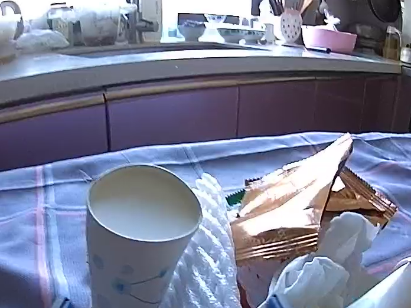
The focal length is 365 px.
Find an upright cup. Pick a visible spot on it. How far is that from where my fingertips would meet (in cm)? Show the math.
Where the fingertips would meet: pixel (169, 303), depth ~ 13.1 cm
Upright cup: pixel (137, 252), depth ~ 13.7 cm
Forward = object depth - fingertip depth = 13.7 - 13.1 = 0.6 cm
Right of the fingertips ~ -1.2 cm
Down from the fingertips ~ -1.8 cm
Total distance = sqrt(forward**2 + right**2 + down**2) = sqrt(0.6**2 + (-1.2)**2 + (-1.8)**2) = 2.2 cm
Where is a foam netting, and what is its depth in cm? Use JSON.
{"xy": [202, 299], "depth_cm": 13.9}
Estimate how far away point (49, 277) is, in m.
0.234
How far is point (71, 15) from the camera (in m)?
1.041
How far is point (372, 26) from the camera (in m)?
1.658
